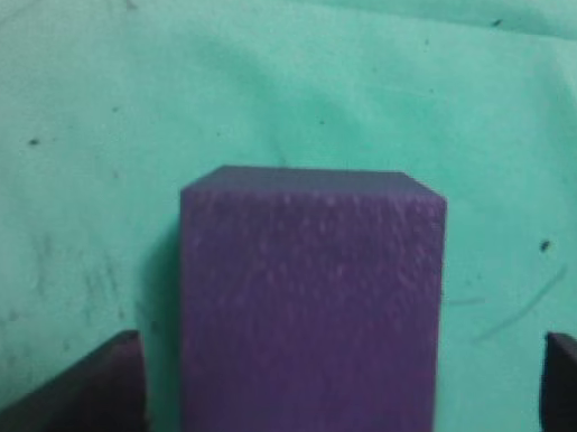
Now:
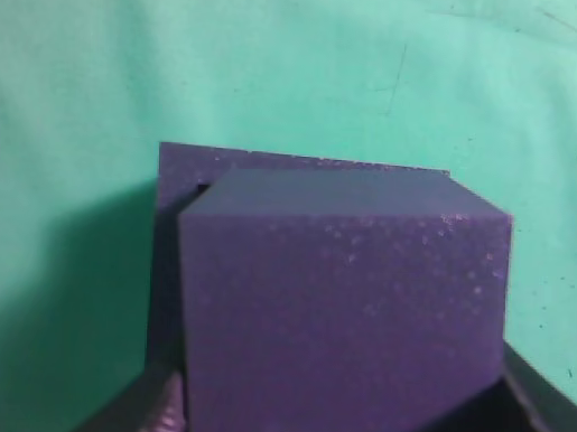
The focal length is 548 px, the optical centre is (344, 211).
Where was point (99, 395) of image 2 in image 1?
out of view
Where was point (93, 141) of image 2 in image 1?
out of view
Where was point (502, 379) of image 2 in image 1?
on the gripper
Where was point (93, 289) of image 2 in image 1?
out of view
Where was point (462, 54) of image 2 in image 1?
out of view
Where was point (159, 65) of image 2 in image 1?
out of view
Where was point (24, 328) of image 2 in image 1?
out of view
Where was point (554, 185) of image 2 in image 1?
out of view
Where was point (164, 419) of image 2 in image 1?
on the gripper
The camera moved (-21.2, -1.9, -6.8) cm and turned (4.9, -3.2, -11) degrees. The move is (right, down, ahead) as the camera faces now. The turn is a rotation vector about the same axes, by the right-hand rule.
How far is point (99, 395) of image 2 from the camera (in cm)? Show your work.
Match in image 1: out of view, so can't triangulate
Estimated depth: about 24.3 cm
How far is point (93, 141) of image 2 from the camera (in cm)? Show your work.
Match in image 1: out of view, so can't triangulate
Estimated depth: about 23.7 cm
